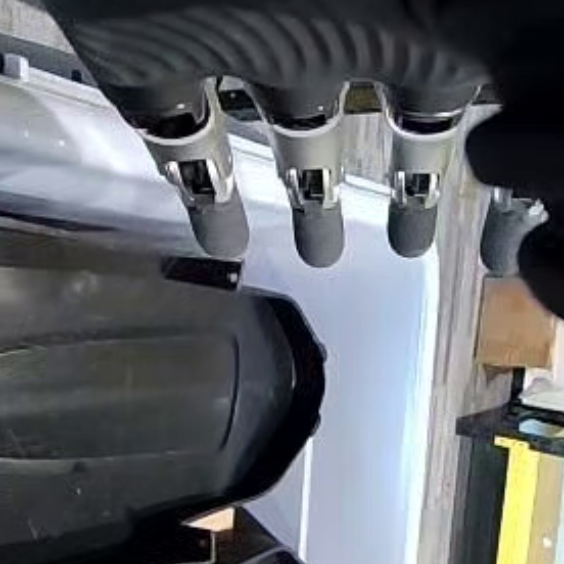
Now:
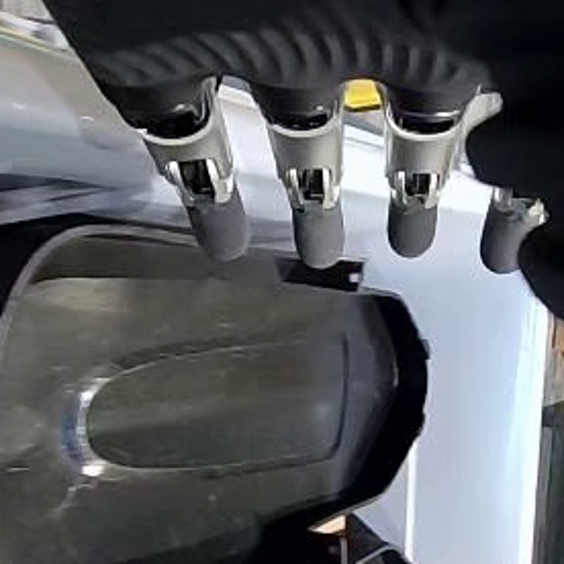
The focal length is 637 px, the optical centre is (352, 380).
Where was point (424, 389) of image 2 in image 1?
[320, 391]
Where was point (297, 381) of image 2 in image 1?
[180, 378]
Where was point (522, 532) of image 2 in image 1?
[410, 531]
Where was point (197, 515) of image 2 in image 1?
[62, 507]
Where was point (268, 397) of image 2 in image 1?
[147, 393]
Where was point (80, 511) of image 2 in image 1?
out of view
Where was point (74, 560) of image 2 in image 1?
out of view
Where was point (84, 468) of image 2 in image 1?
out of view
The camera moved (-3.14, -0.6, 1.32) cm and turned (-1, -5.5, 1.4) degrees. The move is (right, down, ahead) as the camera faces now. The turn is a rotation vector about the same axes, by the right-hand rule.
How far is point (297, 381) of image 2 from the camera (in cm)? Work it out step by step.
Match in image 1: (180, 378)
Lens distortion: small
Without the rotation = (180, 378) rotated by (1, 5.5, -1.4) degrees = (244, 370)
Shift in x = 244 - 297 = -53 px
Pixels from centre = 244 - 352 = -108 px
Depth = (focal length * move right - pixels from centre * move ahead) / shift = (637 * (-3.14) - (-108) * 1.32) / (-53) = (-2000.18 - (-142.56)) / (-53) = -1857.62 / (-53) = 35.0 cm
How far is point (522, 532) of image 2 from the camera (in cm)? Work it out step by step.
Match in image 1: (410, 531)
Lens distortion: small
Without the rotation = (410, 531) rotated by (1, 5.5, -1.4) degrees = (476, 519)
Shift in x = 476 - 522 = -46 px
Pixels from centre = 476 - 352 = 124 px
Depth = (focal length * move right - pixels from centre * move ahead) / shift = (637 * (-3.14) - 124 * 1.32) / (-46) = (-2000.18 - 163.68) / (-46) = -2163.86 / (-46) = 47.0 cm
